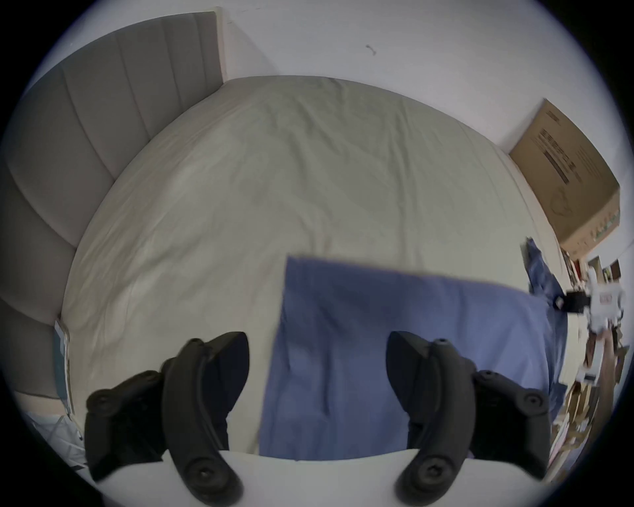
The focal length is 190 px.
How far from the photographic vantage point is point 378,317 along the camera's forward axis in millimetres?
163

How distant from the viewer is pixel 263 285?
16.7cm

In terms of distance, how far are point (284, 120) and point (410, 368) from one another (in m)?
0.403

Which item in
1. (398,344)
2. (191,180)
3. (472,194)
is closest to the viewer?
(398,344)

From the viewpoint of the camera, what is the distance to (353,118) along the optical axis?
33.3 cm

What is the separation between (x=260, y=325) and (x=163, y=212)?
0.647 feet

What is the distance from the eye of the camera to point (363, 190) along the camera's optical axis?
0.231 metres

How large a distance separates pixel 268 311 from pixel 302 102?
463mm

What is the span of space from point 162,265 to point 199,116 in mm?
406

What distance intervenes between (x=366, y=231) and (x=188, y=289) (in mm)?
197

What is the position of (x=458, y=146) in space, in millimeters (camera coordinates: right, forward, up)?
(397, 373, 306)

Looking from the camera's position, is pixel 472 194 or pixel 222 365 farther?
pixel 472 194

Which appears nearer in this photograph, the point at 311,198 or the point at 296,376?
the point at 296,376

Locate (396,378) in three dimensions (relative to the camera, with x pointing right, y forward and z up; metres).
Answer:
(0.044, 0.083, -0.068)

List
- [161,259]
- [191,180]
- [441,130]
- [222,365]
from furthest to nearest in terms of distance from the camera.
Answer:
[441,130]
[191,180]
[161,259]
[222,365]

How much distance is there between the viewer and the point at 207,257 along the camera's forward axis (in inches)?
6.80

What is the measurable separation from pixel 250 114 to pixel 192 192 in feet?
0.806

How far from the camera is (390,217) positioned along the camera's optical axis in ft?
0.710

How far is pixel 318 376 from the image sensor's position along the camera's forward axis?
13.7 centimetres

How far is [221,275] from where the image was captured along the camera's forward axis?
0.167 m

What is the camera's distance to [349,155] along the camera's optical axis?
263mm

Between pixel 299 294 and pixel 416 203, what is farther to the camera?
pixel 416 203

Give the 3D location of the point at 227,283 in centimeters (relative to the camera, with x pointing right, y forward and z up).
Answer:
(-8.6, 16.4, -2.8)
